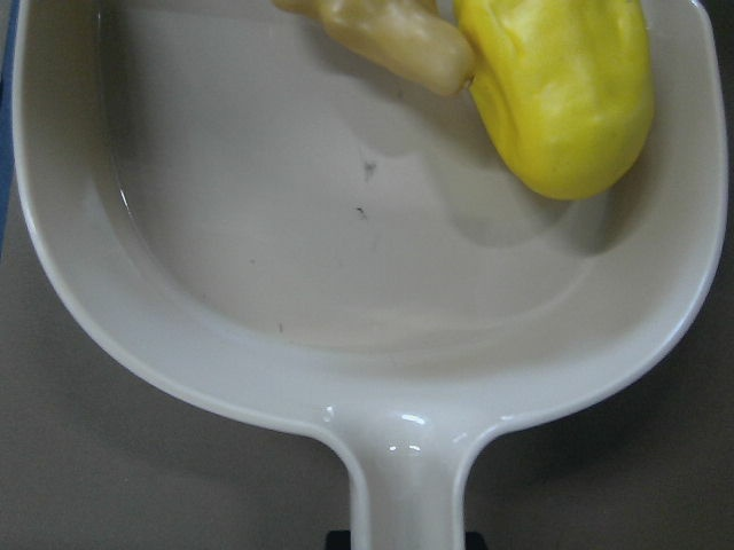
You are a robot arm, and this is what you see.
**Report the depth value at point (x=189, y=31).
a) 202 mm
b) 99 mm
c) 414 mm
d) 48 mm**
a) 202 mm

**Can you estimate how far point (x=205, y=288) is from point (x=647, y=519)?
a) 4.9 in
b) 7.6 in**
b) 7.6 in

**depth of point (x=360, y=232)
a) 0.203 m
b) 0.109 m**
a) 0.203 m

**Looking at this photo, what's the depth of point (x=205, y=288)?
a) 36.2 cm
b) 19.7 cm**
b) 19.7 cm

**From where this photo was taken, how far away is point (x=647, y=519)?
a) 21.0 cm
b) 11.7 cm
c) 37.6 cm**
a) 21.0 cm

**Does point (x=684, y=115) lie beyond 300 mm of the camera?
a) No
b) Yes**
a) No

